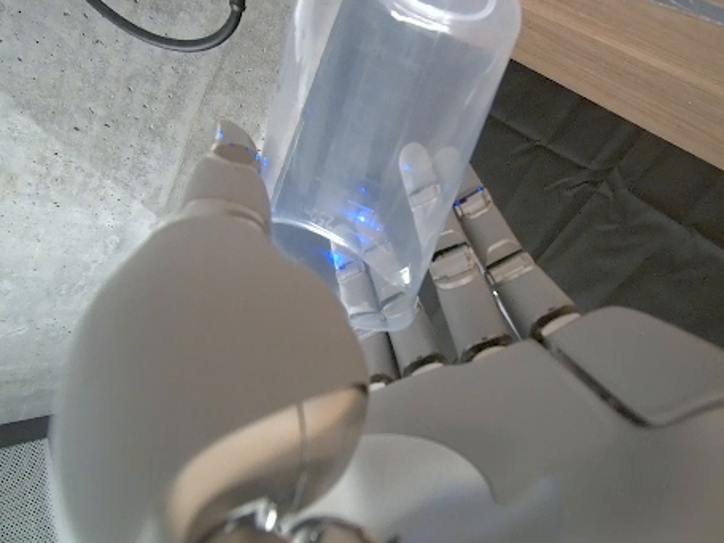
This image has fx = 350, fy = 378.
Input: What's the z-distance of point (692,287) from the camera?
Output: Roughly 43 centimeters.
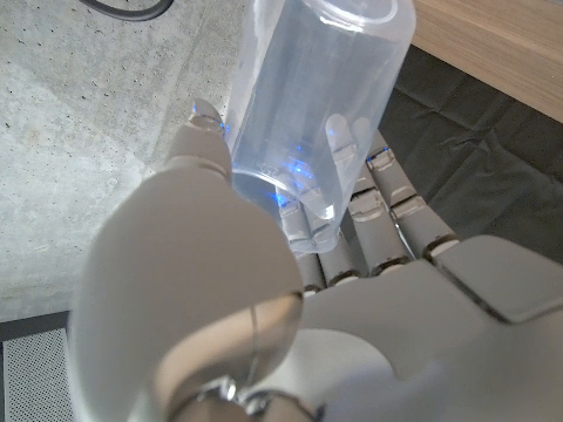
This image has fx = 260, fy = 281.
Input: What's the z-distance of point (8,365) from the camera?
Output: Roughly 109 centimeters.
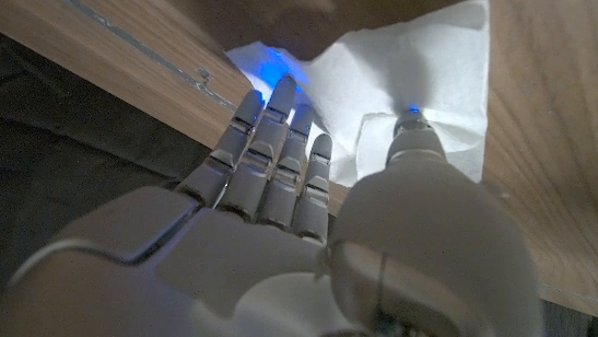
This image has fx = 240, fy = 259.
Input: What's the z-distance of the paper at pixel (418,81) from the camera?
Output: Roughly 10 centimeters.
